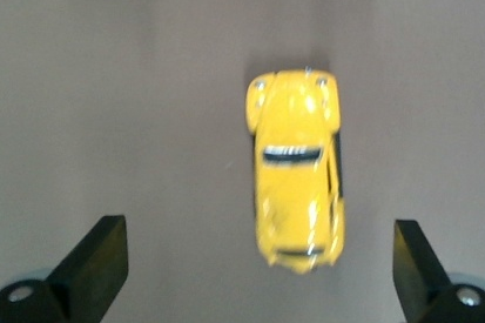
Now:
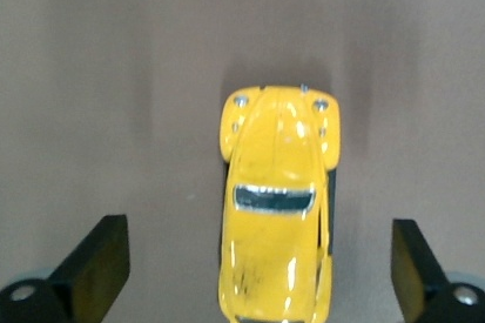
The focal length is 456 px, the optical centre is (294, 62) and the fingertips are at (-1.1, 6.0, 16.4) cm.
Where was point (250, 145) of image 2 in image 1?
[270, 117]
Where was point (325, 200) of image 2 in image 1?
[332, 154]
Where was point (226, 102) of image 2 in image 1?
[248, 87]
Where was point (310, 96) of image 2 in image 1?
[313, 76]
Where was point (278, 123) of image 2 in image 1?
[290, 99]
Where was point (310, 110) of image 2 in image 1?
[314, 87]
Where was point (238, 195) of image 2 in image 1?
[265, 155]
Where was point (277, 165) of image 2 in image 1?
[292, 130]
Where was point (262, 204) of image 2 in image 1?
[283, 160]
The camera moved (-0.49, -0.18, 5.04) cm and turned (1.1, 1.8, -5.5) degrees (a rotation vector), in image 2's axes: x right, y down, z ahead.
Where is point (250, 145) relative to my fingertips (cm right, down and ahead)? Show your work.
Same point in image 1: (270, 117)
Lens distortion: small
With the camera's turn undone = (270, 117) rotated by (-1.1, -1.8, 5.5) degrees = (250, 123)
Shift in y = 123 - 145 = -22 px
Pixels from centre = 123 - 62 = 61 px
Depth = (focal length * move down - pixels from centre * move ahead) / shift = (456 * (-0.18) - 61 * 5.04) / (-22) = (-82.08 - 307.44) / (-22) = -389.52 / (-22) = 17.7 cm
Right of the camera = (x - centre x) * depth / focal length = (250 - 294) * 17.7 / 456 = -1.7 cm
Down from the camera = (y - centre y) * depth / focal length = (145 - 62) * 17.7 / 456 = 3.2 cm
From the fingertips = (right, down, depth) - fingertips = (-1.7, 3.2, 17.7) - (-1.1, 6.0, 16.4) = (-0.6, -2.8, 1.3) cm
Between the fingers? no
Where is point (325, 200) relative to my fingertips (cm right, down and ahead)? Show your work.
Same point in image 1: (332, 154)
Lens distortion: small
With the camera's turn undone = (332, 154) rotated by (-1.1, -1.8, 5.5) degrees = (308, 166)
Shift in y = 166 - 200 = -34 px
Pixels from centre = 166 - 62 = 104 px
Depth = (focal length * move down - pixels from centre * move ahead) / shift = (456 * (-0.18) - 104 * 5.04) / (-34) = (-82.08 - 524.16) / (-34) = -606.24 / (-34) = 17.8 cm
Right of the camera = (x - centre x) * depth / focal length = (325 - 294) * 17.8 / 456 = 1.2 cm
Down from the camera = (y - centre y) * depth / focal length = (200 - 62) * 17.8 / 456 = 5.4 cm
From the fingertips = (right, down, depth) - fingertips = (1.2, 5.4, 17.8) - (-1.1, 6.0, 16.4) = (2.3, -0.6, 1.4) cm
Between the fingers? maybe
